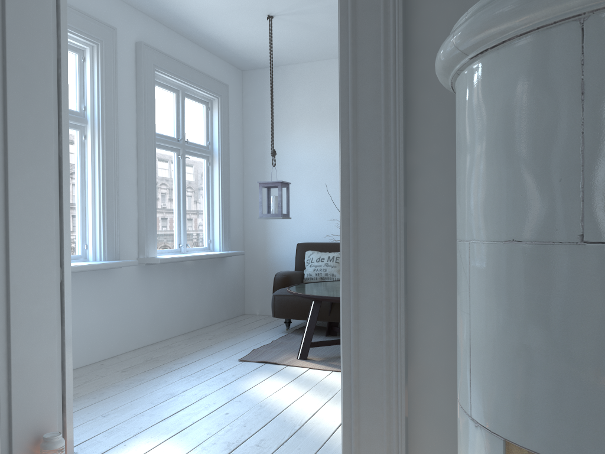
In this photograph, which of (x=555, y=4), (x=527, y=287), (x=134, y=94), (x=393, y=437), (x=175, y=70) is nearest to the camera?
(x=555, y=4)

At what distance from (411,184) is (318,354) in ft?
9.36

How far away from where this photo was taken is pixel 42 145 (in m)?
2.08

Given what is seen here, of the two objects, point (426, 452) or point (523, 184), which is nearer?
point (523, 184)

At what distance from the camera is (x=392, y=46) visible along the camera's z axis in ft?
4.46

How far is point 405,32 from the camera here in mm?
1386

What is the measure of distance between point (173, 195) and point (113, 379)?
201 centimetres

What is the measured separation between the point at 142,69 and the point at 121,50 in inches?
8.5

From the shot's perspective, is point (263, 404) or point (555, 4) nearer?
point (555, 4)

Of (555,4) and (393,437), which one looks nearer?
(555,4)

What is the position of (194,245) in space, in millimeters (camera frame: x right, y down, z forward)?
(-1084, 90, 5268)

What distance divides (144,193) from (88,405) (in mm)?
1911

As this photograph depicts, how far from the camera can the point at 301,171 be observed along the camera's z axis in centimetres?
579

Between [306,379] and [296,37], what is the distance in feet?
10.7

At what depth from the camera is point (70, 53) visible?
12.4 ft

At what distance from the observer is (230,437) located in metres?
2.46

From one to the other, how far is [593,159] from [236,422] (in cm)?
231

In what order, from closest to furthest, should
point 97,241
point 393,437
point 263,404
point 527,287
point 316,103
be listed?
1. point 527,287
2. point 393,437
3. point 263,404
4. point 97,241
5. point 316,103

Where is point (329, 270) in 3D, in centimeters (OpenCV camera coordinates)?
(27, 33, 516)

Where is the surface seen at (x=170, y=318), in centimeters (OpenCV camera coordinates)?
(-120, 74, 476)

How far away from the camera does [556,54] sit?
75cm

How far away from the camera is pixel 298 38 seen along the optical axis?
198 inches

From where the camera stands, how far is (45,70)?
2100mm
